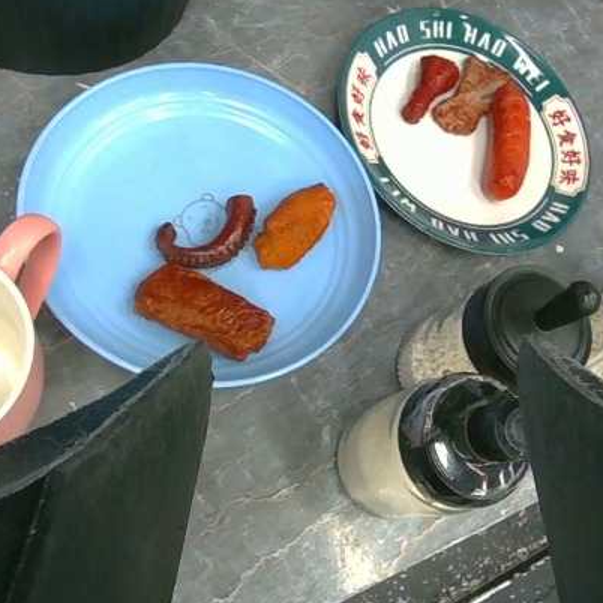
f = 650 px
[request] Is the green-rimmed plate at pixel column 426, row 162 too wide relative to a 30 cm gripper opening?
1. Yes 2. No
[reply] 2
[request] With the wrist camera held in place, toward which side should the shaker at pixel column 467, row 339 be moved to centre it horizontally in the image?
1. right 2. left
[reply] 2
[request] To bring the green-rimmed plate at pixel column 426, row 162 over to the shaker, does the robot need to move it down or up in the image?
1. up 2. down
[reply] 2
[request] In which horizontal direction must the green-rimmed plate at pixel column 426, row 162 be translated to be centred in the frame?
1. right 2. left
[reply] 2
